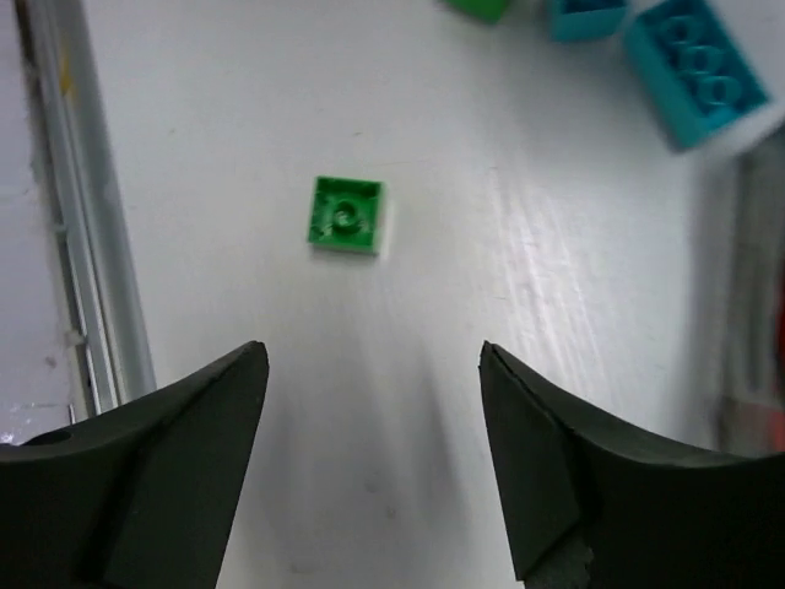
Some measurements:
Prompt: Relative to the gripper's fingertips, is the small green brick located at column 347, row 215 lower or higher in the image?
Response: Higher

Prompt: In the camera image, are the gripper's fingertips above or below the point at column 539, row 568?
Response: Above

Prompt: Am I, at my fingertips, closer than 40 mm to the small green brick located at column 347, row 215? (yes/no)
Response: No

